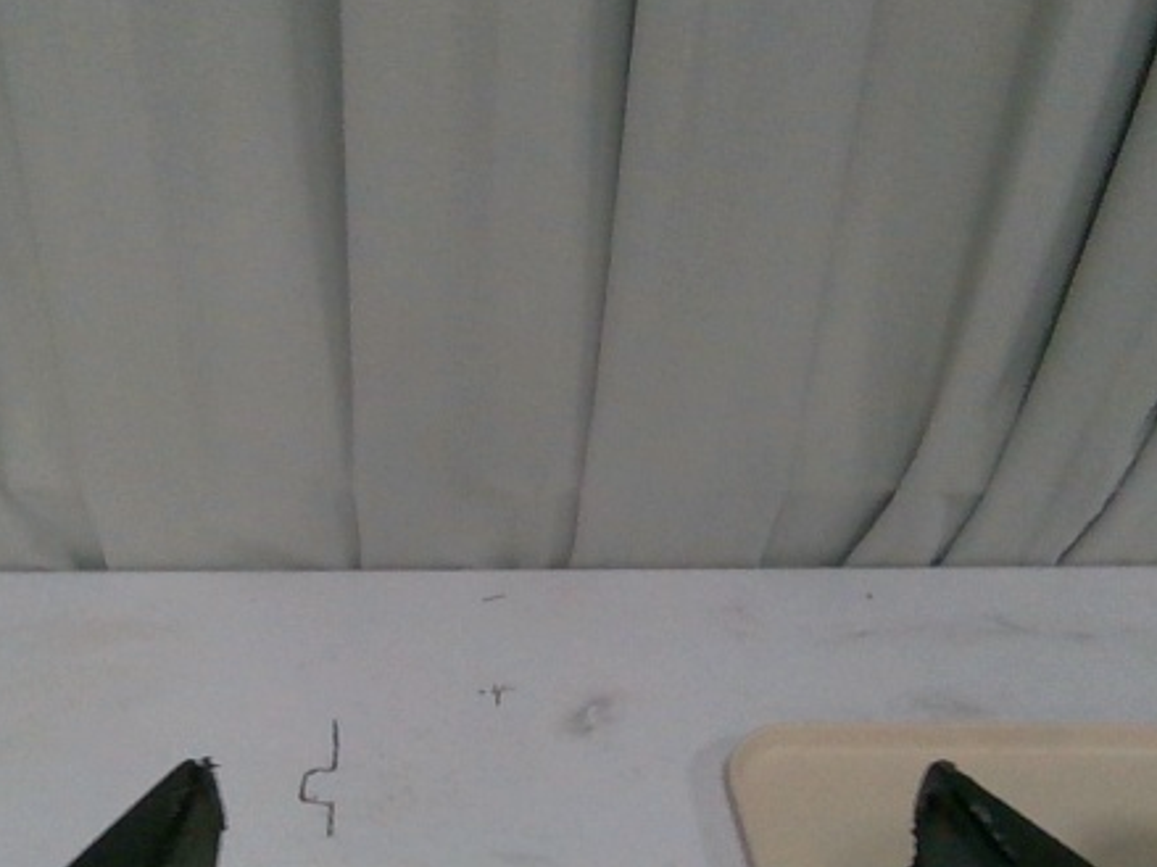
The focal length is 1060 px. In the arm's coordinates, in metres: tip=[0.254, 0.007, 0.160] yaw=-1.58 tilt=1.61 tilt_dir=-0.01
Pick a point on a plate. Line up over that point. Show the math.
Plate: at (847, 826)
Going straight down, the gripper lands: below the picture
Error right in the picture ~ 0.166 m
Error up in the picture ~ 0.258 m
Picture right, in the arm's axes = (cos(yaw), sin(yaw)) = (cos(-1.58), sin(-1.58)) = (-0.009, -1.000)
Picture up, in the arm's axes = (-sin(yaw), cos(yaw)) = (1.000, -0.009)
Move = error right * picture right + error up * picture up = 0.166 * (-0.009, -1.000) + 0.258 * (1.000, -0.009) = (0.257, -0.168) m
Target = tip + move = (0.254, 0.007) + (0.257, -0.168) = (0.511, -0.161) m
Distance to move = sqrt(0.257**2 + (-0.168)**2) = 0.307 m
Lined up before moving (within 0.02 m)? 0.307 >= 0.02, so no
